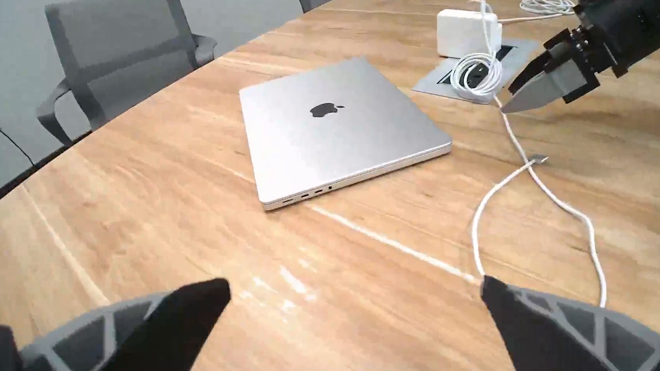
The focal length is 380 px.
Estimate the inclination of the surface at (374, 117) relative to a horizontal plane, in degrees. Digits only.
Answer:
1
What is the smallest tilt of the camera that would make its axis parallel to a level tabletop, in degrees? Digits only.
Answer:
39
